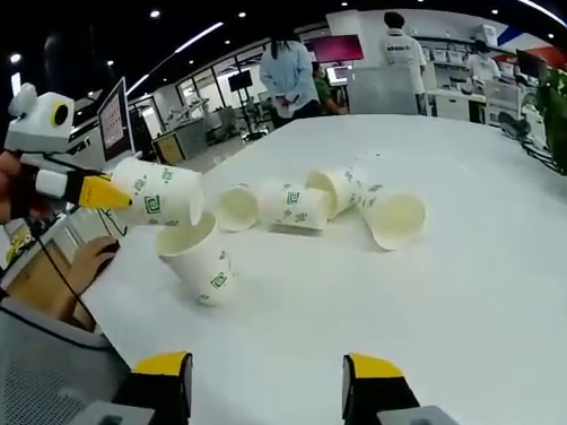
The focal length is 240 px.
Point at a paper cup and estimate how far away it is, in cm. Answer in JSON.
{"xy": [192, 250], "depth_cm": 21.1}
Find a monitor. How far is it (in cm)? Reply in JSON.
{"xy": [330, 48], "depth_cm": 198.4}
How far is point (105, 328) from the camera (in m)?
0.28
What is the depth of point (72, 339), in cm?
20.4
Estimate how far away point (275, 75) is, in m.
1.52
